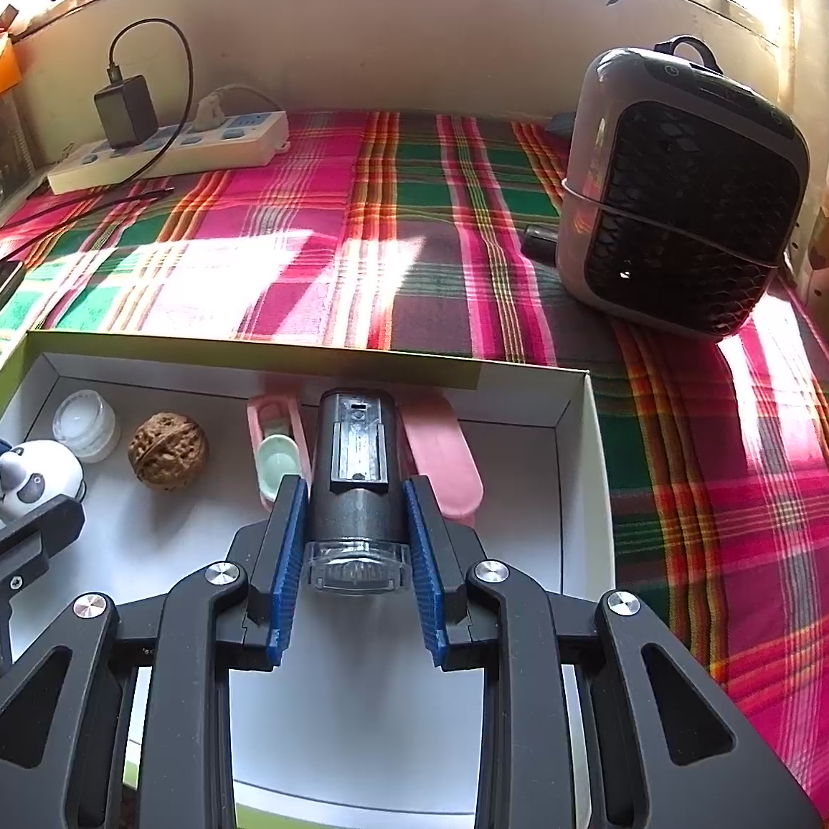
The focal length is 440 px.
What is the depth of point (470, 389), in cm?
14.8
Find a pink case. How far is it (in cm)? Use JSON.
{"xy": [434, 439], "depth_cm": 13.6}
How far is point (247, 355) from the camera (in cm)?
15.5
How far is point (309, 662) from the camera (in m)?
0.12
